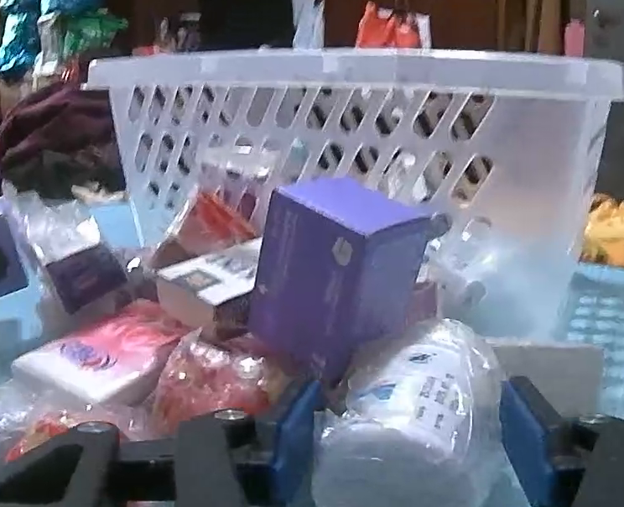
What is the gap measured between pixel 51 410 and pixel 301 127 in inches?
6.10

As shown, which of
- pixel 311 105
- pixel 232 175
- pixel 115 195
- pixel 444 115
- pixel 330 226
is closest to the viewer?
pixel 330 226

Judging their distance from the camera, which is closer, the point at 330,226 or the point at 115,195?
the point at 330,226

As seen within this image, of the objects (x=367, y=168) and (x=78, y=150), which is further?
(x=78, y=150)

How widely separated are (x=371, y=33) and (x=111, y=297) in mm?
2427

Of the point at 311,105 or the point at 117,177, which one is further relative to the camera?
the point at 117,177

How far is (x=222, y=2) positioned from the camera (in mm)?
3161

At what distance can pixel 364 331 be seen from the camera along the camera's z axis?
188 mm

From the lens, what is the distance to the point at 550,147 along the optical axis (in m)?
0.225

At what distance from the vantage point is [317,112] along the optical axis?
0.263 meters

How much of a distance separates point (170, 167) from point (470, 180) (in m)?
0.160

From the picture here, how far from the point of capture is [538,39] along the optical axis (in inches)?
98.23

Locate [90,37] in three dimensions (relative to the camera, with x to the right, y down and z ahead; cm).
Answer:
(-119.3, -110.5, 300.8)

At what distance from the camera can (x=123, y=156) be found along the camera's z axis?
0.342 meters

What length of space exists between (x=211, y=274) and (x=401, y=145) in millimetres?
91

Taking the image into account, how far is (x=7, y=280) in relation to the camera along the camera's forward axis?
0.278 meters

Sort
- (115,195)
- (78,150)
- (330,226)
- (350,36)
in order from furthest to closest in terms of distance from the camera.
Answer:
1. (350,36)
2. (78,150)
3. (115,195)
4. (330,226)

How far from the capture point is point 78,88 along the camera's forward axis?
1.512m

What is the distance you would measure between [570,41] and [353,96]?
2637mm

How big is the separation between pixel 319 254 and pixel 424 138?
0.280 ft

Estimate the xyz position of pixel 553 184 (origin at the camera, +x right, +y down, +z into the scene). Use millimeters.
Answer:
(95, -27, 233)

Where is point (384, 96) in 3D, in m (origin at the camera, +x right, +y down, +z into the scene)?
(0.028, -0.062, 0.241)

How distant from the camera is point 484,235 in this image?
0.247 m
